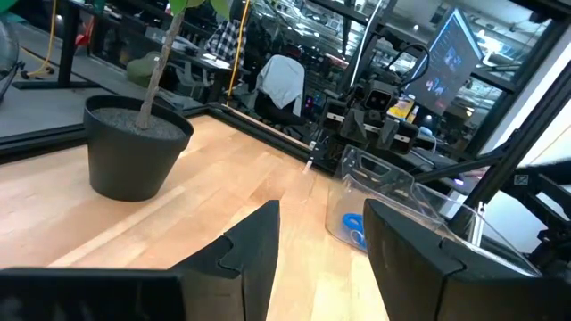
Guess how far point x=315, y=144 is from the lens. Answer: Looks like 73.5 centimeters.
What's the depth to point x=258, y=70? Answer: Looks like 349.8 centimeters.
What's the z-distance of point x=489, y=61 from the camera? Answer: Around 318.5 centimeters.
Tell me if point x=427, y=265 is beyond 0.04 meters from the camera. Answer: yes
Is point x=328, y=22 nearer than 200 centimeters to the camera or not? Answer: no
